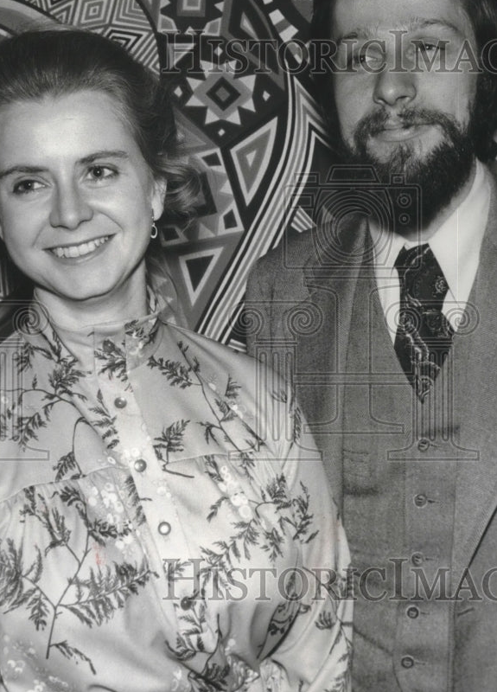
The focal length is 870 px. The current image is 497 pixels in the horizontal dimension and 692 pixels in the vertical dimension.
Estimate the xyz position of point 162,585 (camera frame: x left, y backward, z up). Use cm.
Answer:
(11, -109, -30)

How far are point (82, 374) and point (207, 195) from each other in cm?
31

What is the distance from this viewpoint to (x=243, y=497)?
1127 millimetres

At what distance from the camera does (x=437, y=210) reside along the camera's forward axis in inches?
47.1

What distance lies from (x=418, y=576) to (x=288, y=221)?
519 mm

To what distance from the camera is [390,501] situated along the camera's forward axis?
117 cm

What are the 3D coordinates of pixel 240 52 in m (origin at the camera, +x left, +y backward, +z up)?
(0.01, -1.24, 0.42)

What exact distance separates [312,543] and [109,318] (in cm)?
40

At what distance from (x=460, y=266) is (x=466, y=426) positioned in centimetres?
22

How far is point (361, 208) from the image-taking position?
122cm

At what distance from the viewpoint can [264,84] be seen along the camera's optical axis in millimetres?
1242

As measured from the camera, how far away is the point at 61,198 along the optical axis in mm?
1098

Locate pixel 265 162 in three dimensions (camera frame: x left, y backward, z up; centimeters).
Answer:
(-2, -124, 26)

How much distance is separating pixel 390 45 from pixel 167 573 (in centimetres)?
75

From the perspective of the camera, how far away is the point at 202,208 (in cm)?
123

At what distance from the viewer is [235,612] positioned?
111 centimetres

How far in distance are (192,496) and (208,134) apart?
51 cm

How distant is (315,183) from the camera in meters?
1.24
